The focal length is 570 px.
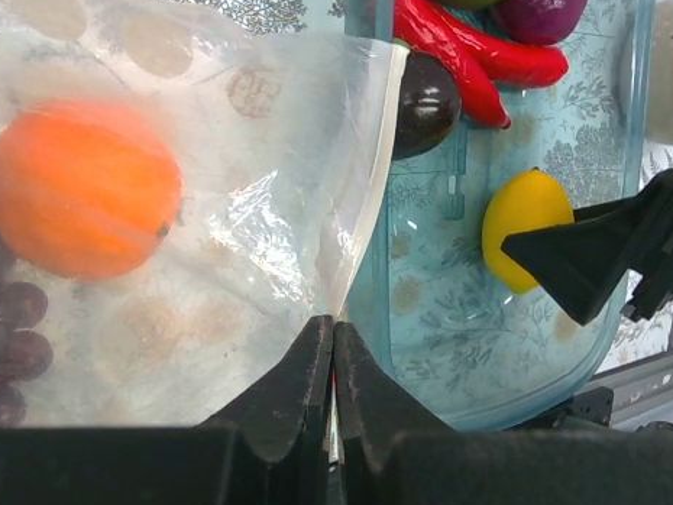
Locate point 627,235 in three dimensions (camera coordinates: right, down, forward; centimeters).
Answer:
(16.4, -1.0, 31.8)

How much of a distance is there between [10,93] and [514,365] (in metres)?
0.434

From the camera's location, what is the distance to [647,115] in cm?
51.7

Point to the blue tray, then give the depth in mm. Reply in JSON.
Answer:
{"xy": [524, 391], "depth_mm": 522}

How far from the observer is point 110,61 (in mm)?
269

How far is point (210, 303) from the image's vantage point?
324 millimetres

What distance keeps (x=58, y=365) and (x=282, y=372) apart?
222 millimetres

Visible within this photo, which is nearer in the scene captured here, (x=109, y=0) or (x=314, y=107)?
(x=109, y=0)

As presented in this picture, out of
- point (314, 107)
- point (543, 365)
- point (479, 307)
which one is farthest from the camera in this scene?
point (543, 365)

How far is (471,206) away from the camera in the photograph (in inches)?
17.26

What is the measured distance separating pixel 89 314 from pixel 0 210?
3.47 inches

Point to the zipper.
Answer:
(385, 145)

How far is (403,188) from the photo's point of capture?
0.396 meters

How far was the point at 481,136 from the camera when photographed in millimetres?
434

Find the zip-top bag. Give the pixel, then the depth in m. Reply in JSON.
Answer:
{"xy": [278, 158], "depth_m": 0.317}

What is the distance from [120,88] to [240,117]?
0.063 metres

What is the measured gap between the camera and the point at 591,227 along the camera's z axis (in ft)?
1.093

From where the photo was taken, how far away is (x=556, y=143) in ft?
1.609

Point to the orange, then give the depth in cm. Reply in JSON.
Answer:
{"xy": [81, 188], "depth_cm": 21.1}

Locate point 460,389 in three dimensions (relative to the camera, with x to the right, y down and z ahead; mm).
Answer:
(103, 114, 468)

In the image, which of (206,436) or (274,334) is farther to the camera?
(274,334)
